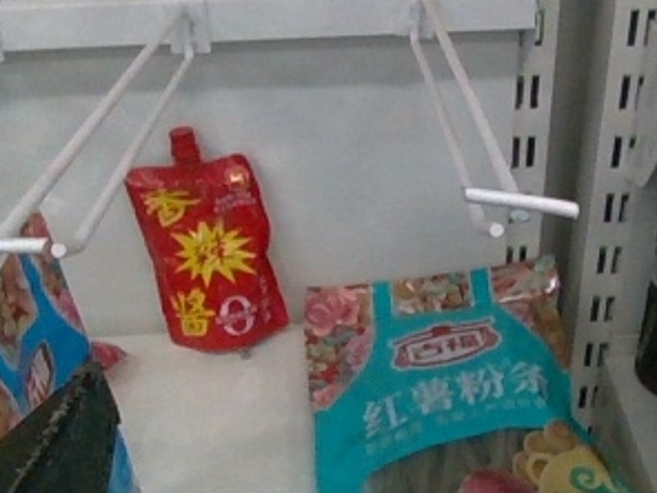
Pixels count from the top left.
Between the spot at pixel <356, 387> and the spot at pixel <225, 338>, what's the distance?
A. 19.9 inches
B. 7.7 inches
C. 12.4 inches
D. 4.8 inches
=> D. 4.8 inches
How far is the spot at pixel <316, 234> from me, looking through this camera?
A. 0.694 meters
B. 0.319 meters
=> A. 0.694 meters
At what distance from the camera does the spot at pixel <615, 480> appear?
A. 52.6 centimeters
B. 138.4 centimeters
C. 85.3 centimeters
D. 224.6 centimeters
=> A. 52.6 centimeters
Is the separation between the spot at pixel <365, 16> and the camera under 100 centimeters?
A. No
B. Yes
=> B. Yes
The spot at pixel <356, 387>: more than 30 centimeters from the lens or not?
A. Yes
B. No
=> A. Yes
